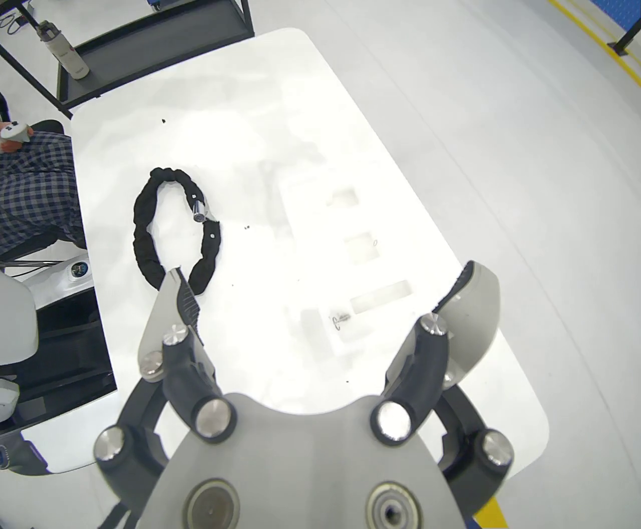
<question>the foam tray at (321,281) further from lens than the point at (553,159)</question>
<answer>No.</answer>
<question>How do the point at (326,12) and the point at (285,116) compare, which is closer to the camera?</question>
<answer>point at (285,116)</answer>
<question>What is the depth value of the point at (468,144) in cm? Digits only.</question>
<answer>118.1</answer>
<question>Which sits in front relative to the camera, the point at (290,72) or the point at (553,97)?</question>
<answer>point at (290,72)</answer>
<question>Measure the straight-line distance from the foam tray at (321,281) to the point at (553,97). Give it in cm. Digits only.</question>
<answer>192.9</answer>
<question>Guess how far the point at (57,149) is from the lens. Give it in cm. Digits only.</question>
<answer>60.1</answer>
